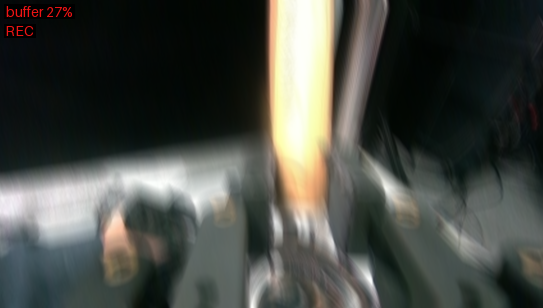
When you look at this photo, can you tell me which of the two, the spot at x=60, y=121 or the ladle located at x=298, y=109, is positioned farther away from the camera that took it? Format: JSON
{"result": "spot at x=60, y=121"}
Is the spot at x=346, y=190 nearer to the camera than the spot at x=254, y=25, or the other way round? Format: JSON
{"result": "spot at x=346, y=190"}
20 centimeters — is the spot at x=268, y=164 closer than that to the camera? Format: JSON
{"result": true}
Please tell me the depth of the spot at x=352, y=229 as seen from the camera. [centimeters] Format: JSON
{"result_cm": 7.7}
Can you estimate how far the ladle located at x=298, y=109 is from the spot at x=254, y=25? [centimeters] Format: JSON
{"result_cm": 118.8}
